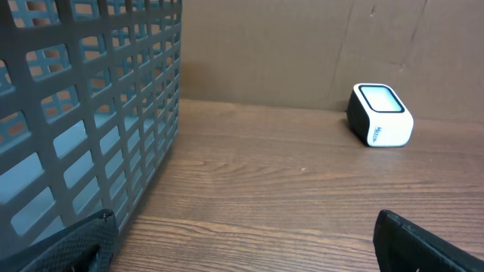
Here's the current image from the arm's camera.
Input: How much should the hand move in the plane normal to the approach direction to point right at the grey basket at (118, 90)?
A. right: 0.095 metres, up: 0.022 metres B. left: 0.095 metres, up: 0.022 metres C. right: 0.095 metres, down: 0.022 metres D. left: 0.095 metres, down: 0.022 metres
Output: B
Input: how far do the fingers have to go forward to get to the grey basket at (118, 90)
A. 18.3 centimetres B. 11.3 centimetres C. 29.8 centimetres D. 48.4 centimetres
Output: B
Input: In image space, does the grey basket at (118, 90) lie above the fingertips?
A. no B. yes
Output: B
